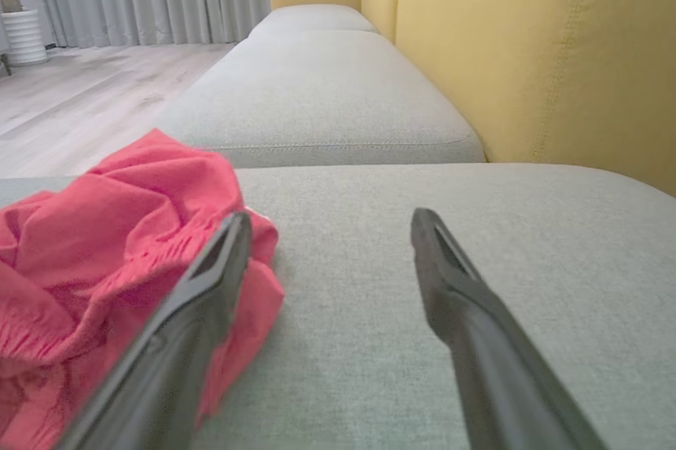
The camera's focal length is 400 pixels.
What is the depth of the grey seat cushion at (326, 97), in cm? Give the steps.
True size ≈ 50.3 cm
Endpoints: (172, 101), (442, 95)
Apparent size = √((442 - 172)² + (101 - 95)²) = 270 px
Distance from the camera = focal length × true size / apparent size = 400 × 50.3 / 270 = 74.5 cm
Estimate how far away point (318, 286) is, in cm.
25.0
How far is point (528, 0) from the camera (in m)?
0.538
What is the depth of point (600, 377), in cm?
19.9
